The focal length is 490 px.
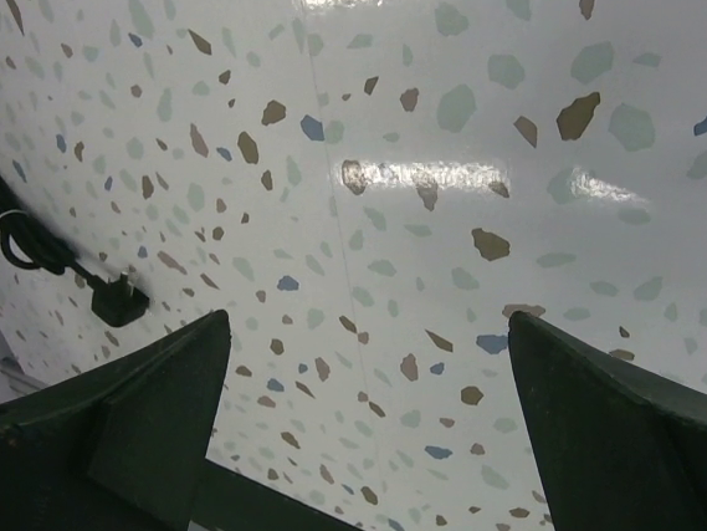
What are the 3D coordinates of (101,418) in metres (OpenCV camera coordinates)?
(-0.042, 0.025, 0.082)

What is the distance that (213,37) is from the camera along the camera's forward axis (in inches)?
10.30

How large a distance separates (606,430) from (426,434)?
0.243 m

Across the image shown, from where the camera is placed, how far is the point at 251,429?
43.2 centimetres

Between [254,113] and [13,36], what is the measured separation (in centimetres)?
22.4

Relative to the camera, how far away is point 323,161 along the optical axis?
0.851ft

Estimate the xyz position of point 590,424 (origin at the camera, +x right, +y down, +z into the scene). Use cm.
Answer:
(4.5, 3.0, 9.0)

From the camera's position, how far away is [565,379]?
10.3cm

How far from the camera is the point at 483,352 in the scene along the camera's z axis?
26.0cm

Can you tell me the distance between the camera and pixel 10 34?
0.356m

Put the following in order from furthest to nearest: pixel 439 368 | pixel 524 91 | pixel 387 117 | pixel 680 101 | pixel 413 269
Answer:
pixel 439 368 > pixel 413 269 > pixel 387 117 > pixel 524 91 > pixel 680 101

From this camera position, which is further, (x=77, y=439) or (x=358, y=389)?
(x=358, y=389)

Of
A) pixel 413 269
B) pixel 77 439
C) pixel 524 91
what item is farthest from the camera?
pixel 413 269

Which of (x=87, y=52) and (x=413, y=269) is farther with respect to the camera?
(x=87, y=52)

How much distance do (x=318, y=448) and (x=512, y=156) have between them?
28.1cm

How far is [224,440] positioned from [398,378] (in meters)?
0.244

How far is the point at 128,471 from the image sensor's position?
9.1 cm

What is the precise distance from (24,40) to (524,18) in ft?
1.146

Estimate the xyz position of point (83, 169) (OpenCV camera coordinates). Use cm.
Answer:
(-21.0, -7.5, 38.6)

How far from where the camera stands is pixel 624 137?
179mm

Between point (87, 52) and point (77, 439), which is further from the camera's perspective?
point (87, 52)

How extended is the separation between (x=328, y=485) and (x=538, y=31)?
1.197 feet

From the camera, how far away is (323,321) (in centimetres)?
31.7
